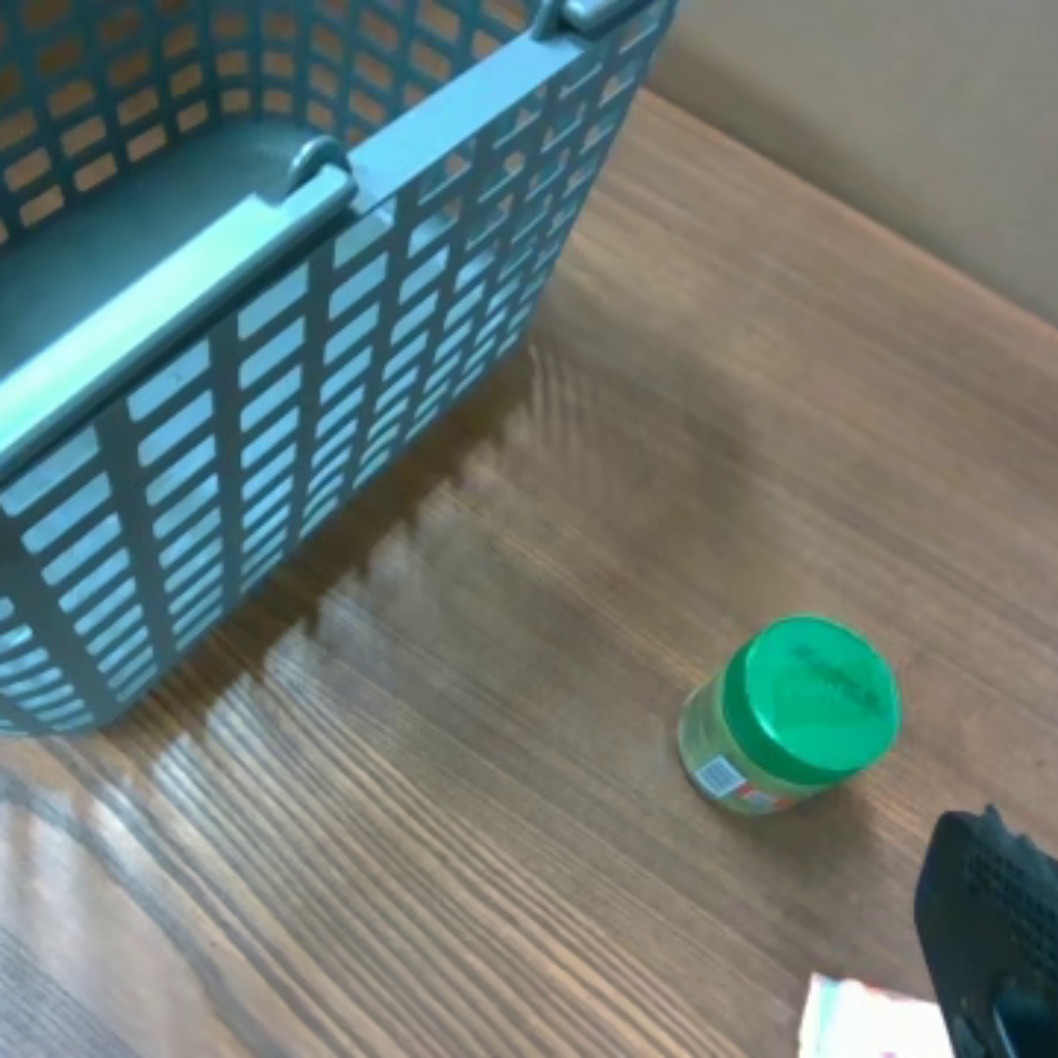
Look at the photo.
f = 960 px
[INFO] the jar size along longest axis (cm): 9.8
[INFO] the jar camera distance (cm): 37.4
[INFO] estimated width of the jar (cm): 6.3
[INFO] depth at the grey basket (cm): 50.5
